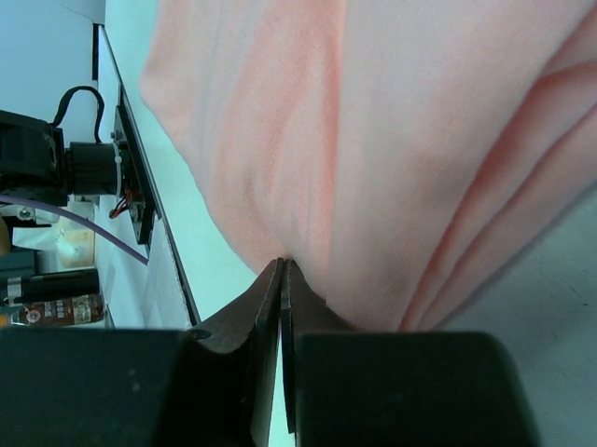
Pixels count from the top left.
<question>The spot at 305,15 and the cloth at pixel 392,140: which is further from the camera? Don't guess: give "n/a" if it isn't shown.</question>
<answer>spot at 305,15</answer>
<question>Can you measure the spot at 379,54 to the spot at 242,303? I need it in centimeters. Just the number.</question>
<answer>7.2</answer>
